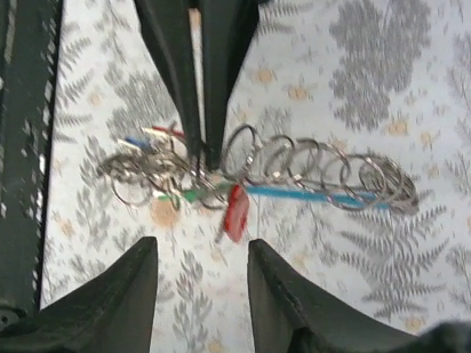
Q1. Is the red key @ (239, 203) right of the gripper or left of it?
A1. right

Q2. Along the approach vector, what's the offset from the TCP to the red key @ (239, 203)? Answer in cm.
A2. 3.9

